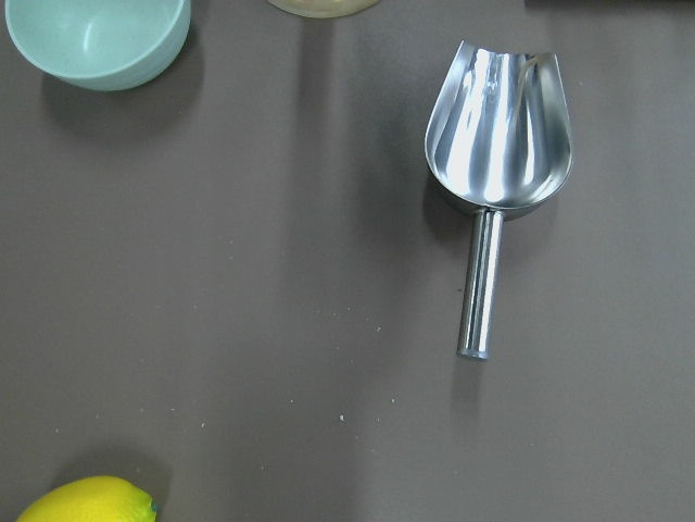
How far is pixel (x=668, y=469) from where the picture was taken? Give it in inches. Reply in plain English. Around 12.9 in.
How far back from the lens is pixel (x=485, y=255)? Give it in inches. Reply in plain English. Pixel (x=485, y=255) sits about 12.3 in away.
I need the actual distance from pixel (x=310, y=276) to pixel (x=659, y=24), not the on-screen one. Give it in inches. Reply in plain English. I get 13.1 in.
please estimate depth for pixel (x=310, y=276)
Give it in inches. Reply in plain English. 14.5 in, roughly.
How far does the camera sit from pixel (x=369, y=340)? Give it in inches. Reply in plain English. 14.0 in, roughly.
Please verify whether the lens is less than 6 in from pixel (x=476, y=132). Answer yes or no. No
